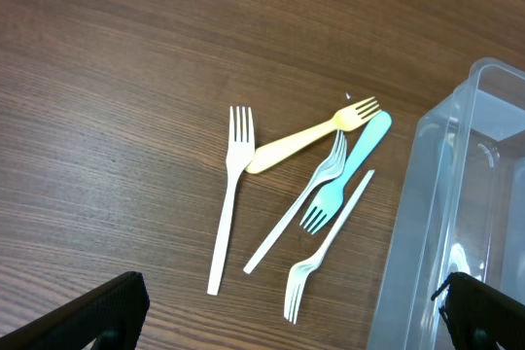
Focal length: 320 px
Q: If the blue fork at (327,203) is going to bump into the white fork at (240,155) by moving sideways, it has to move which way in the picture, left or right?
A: left
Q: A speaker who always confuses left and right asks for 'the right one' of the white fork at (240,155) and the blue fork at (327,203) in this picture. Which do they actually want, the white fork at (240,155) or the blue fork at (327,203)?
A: the white fork
